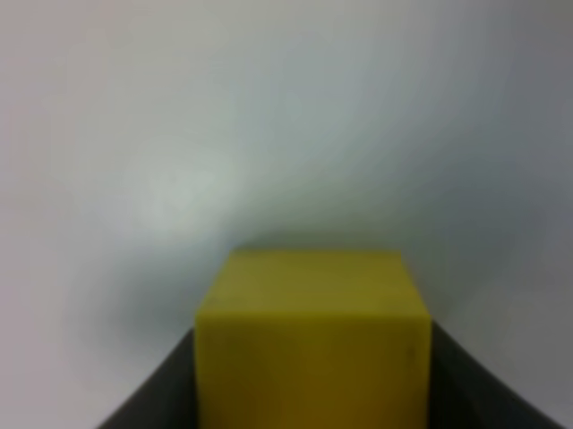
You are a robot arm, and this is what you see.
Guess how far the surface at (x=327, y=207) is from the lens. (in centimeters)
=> Close to 11.9 cm.
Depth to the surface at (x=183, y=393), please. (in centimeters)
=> Its depth is about 9.3 cm.
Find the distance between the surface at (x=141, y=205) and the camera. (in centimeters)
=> The camera is 12.2 cm from the surface at (x=141, y=205).
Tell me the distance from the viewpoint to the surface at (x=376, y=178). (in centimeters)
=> Roughly 11.7 cm from the viewpoint.
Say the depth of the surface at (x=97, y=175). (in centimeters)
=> Looks like 12.1 cm.
